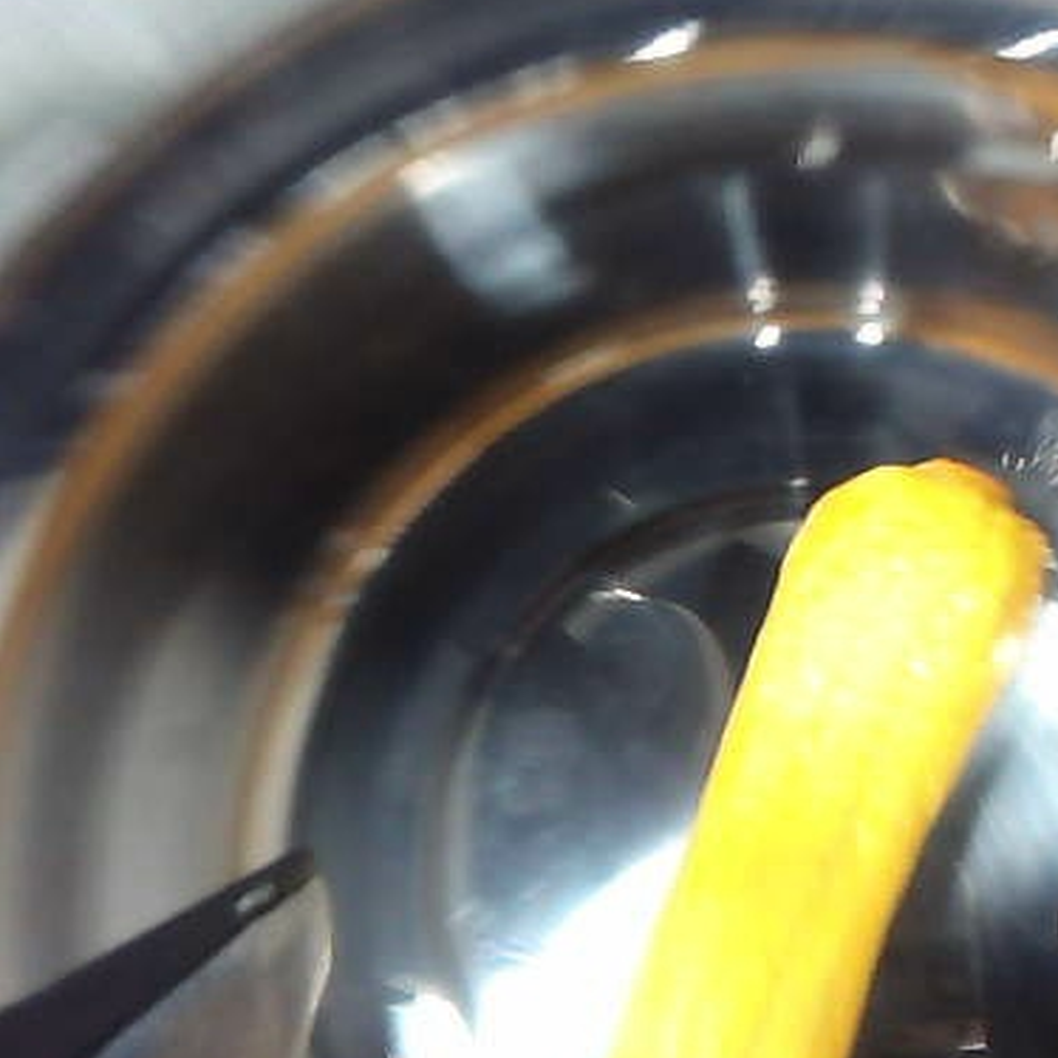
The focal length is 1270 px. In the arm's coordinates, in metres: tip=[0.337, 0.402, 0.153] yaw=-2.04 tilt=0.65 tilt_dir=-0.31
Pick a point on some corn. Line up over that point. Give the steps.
Corn: pixel (816, 852)
Going straight down, the gripper lands at: (731, 905)
Error right in the picture ≈ 0.012 m
Error up in the picture ≈ 0.007 m
Picture right, in the arm's axes = (cos(yaw), sin(yaw)) = (cos(-2.04), sin(-2.04)) = (-0.452, -0.892)
Picture up, in the arm's axes = (-sin(yaw), cos(yaw)) = (0.892, -0.452)
Move = error right × picture right + error up × picture up = 0.012 × (-0.452, -0.892) + 0.007 × (0.892, -0.452) = (0.001, -0.014) m
Target = tip + move = (0.337, 0.402) + (0.001, -0.014) = (0.338, 0.388) m
Length of the move = √(0.001² + (-0.014)²) = 0.014 m
Lined up before the move (within 0.02 m)? 0.014 < 0.02, so yes
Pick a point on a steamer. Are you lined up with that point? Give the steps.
Steamer: pixel (114, 671)
Going straight down, the gripper lands at: (731, 905)
Error right in the picture ≈ -0.087 m
Error up in the picture ≈ 0.032 m
Picture right, in the arm's axes = (cos(yaw), sin(yaw)) = (cos(-2.04), sin(-2.04)) = (-0.452, -0.892)
Picture up, in the arm's axes = (-sin(yaw), cos(yaw)) = (0.892, -0.452)
Move = error right × picture right + error up × picture up = -0.087 × (-0.452, -0.892) + 0.032 × (0.892, -0.452) = (0.068, 0.063) m
Target = tip + move = (0.337, 0.402) + (0.068, 0.063) = (0.405, 0.465) m
Length of the move = √(0.068² + 0.063²) = 0.093 m
Lined up (within 0.02 m)? 0.093 ≥ 0.02, so no
